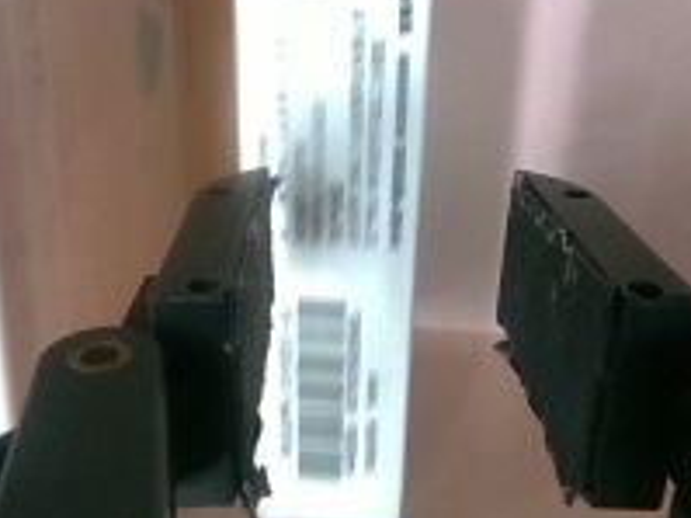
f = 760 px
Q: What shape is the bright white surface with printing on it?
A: It is a long, narrow, upright rectangle.
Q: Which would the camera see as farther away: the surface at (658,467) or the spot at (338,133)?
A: the spot at (338,133)
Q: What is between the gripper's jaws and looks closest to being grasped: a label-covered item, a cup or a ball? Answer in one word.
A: Item
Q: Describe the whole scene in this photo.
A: Two dark, worn gripper jaws reach in from the left and right sides, with a gap between them. Behind them is a bright white strip with blurry printed text and a barcode. The surfaces around it are brownish and pinkish.
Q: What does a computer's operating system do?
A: It manages the computer's hardware and lets other programs run on it.
